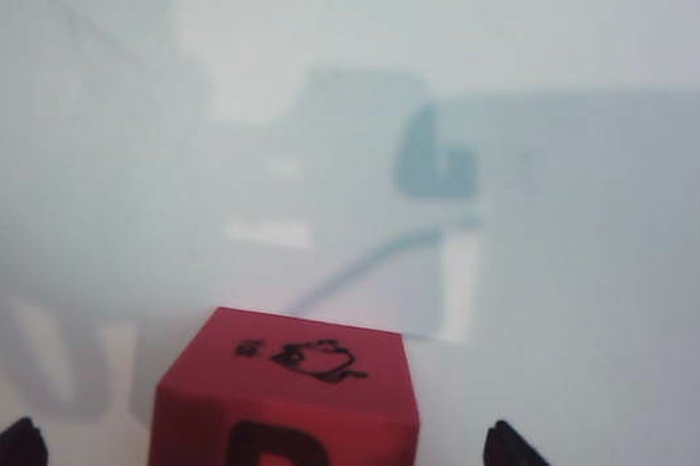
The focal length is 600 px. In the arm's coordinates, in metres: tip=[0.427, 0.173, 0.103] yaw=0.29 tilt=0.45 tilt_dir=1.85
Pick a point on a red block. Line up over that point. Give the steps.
Red block: pixel (281, 424)
Going straight down, the gripper lands at: (271, 413)
Error right in the picture ≈ 0.002 m
Error up in the picture ≈ -0.002 m
Picture right, in the arm's axes = (cos(yaw), sin(yaw)) = (cos(0.29), sin(0.29)) = (0.958, 0.286)
Picture up, in the arm's axes = (-sin(yaw), cos(yaw)) = (-0.286, 0.958)
Move = error right × picture right + error up × picture up = 0.002 × (0.958, 0.286) + (-0.002) × (-0.286, 0.958) = (0.002, -0.001) m
Target = tip + move = (0.427, 0.173) + (0.002, -0.001) = (0.429, 0.172) m
Length of the move = √(0.002² + (-0.001)²) = 0.002 m
Already lined up (within 0.02 m)? 0.002 < 0.02, so yes
